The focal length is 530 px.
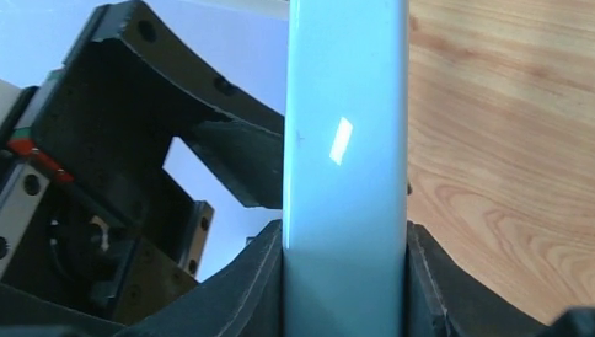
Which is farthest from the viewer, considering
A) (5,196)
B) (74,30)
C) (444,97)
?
(74,30)

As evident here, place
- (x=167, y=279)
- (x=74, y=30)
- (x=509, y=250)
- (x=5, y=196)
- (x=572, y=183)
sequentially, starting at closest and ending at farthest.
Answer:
(x=5, y=196) → (x=167, y=279) → (x=572, y=183) → (x=509, y=250) → (x=74, y=30)

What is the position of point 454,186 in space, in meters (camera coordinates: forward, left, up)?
(0.312, -0.095, -0.011)

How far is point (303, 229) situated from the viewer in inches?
4.50

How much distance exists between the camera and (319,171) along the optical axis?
0.115 m

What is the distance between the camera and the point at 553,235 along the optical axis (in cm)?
25.1

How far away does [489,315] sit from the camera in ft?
0.261

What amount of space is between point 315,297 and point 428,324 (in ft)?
0.101

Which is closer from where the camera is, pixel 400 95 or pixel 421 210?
pixel 400 95

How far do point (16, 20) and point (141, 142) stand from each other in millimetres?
287

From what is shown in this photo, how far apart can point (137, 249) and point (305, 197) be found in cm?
8.6

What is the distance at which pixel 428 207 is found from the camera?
332 mm

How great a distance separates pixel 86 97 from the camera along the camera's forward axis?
0.169m

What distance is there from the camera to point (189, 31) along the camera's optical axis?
46.0 cm

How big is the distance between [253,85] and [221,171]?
301 millimetres

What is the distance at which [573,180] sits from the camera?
242 mm

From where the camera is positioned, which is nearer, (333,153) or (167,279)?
(333,153)

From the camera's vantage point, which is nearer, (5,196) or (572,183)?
(5,196)

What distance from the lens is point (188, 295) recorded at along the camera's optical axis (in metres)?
0.095

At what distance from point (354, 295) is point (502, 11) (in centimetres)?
23.0

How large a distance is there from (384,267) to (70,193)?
104 millimetres

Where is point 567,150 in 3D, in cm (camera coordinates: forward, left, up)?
(24.5, -13.1, 0.9)

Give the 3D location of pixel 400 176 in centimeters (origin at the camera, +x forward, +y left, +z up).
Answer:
(11.3, -2.3, -0.2)
